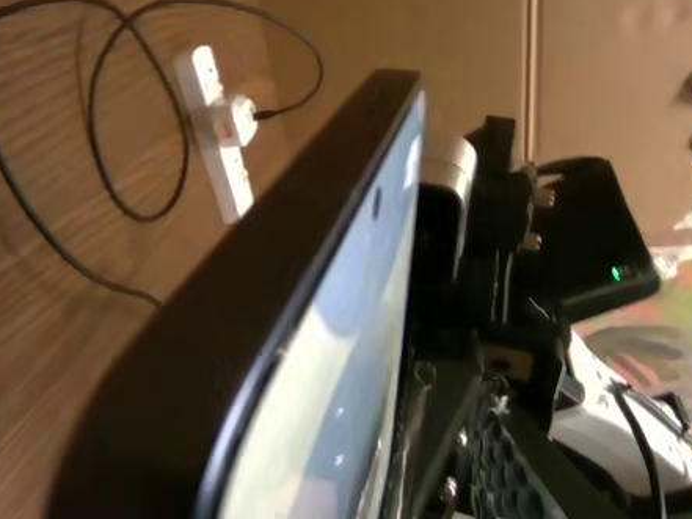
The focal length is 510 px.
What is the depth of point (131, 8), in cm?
45.8
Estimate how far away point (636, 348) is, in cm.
110.5
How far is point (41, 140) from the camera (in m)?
0.340
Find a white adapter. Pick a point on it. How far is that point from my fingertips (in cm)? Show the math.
Where the fingertips would meet: at (358, 418), depth ≈ 9.5 cm
White adapter: at (225, 121), depth ≈ 54.9 cm
Ahead = object depth - fingertip depth = 54.9 - 9.5 = 45.4 cm
Right of the fingertips ≈ -14.9 cm
Down from the fingertips ≈ -15.9 cm
Distance = √(ahead² + right² + down²) = √(45.4² + (-14.9)² + (-15.9)²) = 50.4 cm
